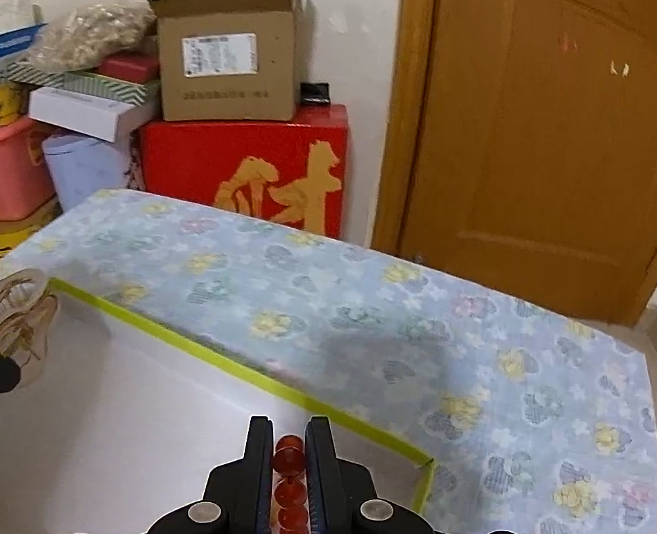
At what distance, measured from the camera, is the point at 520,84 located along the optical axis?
746 millimetres

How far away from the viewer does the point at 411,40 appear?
741 mm

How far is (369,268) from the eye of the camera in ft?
1.108

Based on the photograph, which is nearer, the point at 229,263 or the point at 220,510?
the point at 220,510

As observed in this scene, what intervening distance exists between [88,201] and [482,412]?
44.1cm

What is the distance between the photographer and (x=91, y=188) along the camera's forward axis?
0.685 meters

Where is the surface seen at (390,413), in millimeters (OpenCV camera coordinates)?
(37, 83, 228)

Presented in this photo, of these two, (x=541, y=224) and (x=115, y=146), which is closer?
(x=115, y=146)

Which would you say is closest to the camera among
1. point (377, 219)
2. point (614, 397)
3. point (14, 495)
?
point (14, 495)

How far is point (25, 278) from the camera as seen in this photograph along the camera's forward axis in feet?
0.619

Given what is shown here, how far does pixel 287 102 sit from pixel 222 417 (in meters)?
0.620

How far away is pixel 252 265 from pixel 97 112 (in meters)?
0.506

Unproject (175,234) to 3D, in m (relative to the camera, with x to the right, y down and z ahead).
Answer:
(-0.137, -0.032, 0.360)

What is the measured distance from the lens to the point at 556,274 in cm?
102.5

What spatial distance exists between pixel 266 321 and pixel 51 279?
0.529ft

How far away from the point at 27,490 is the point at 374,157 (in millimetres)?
888

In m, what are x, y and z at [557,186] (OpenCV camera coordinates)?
(0.544, -0.207, 0.873)

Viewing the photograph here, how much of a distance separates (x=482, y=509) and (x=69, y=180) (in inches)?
31.73

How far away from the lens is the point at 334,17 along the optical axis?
0.739 metres

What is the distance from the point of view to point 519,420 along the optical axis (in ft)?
0.748

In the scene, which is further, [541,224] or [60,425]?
[541,224]

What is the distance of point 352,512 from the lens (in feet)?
0.225

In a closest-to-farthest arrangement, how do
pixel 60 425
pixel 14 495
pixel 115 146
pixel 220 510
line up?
pixel 220 510
pixel 14 495
pixel 60 425
pixel 115 146
